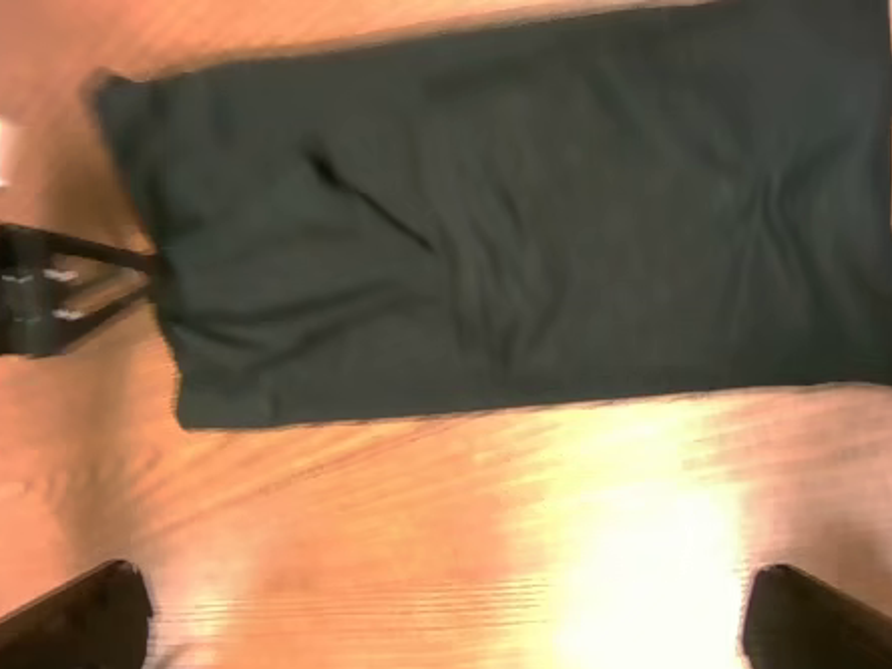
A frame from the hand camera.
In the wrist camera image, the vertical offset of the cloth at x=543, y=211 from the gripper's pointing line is 3mm up.
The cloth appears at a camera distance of 324mm.
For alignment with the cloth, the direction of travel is right.
